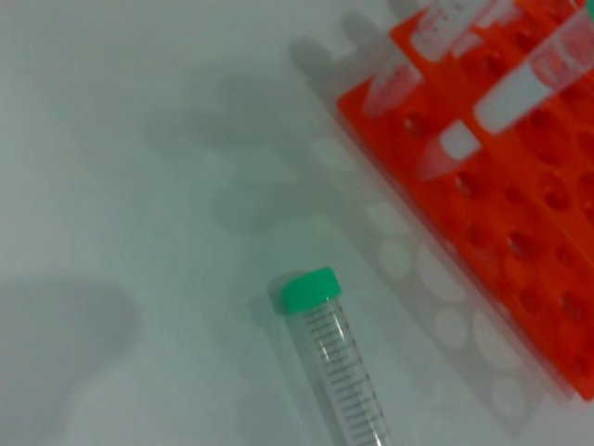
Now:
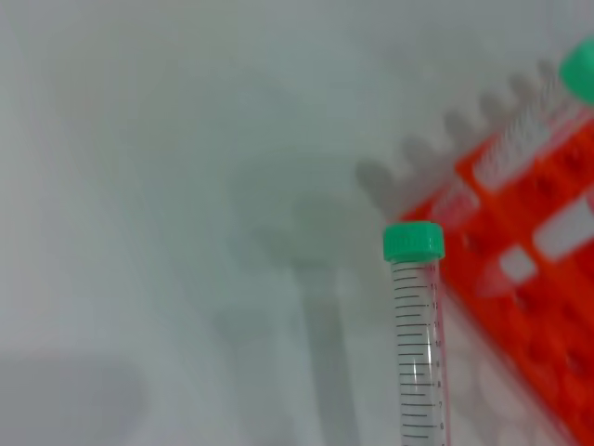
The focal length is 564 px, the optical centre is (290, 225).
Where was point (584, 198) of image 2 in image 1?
[528, 63]
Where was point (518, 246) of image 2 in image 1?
[460, 122]
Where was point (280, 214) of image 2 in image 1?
[203, 97]
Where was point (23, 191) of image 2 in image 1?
out of view
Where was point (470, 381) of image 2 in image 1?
[409, 267]
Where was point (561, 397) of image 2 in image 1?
[502, 278]
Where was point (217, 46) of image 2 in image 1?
out of view
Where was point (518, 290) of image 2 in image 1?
[460, 169]
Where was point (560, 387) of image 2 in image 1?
[500, 269]
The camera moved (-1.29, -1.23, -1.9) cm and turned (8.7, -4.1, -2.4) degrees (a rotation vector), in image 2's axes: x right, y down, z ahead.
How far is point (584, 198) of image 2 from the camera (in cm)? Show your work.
Same point in image 1: (528, 63)
Lens distortion: small
With the camera's turn undone = (528, 63) rotated by (-8.7, 4.1, 2.4) degrees = (574, 160)
Parallax in y = 160 - 198 = -38 px
Pixels from centre = 160 - 225 = -65 px
Depth = (focal length · move down - pixels from centre · move ahead) / parallax = (564 · (-1.23) - (-65) · (-1.9)) / (-38) = (-693.72 - 123.5) / (-38) = -817.22 / (-38) = 21.5 cm
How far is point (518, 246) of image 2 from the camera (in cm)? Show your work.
Same point in image 1: (460, 122)
Lens distortion: small
With the camera's turn undone = (460, 122) rotated by (-8.7, 4.1, 2.4) degrees = (505, 215)
Parallax in y = 215 - 246 = -31 px
Pixels from centre = 215 - 225 = -10 px
Depth = (focal length · move down - pixels from centre · move ahead) / parallax = (564 · (-1.23) - (-10) · (-1.9)) / (-31) = (-693.72 - 19) / (-31) = -712.72 / (-31) = 23.0 cm
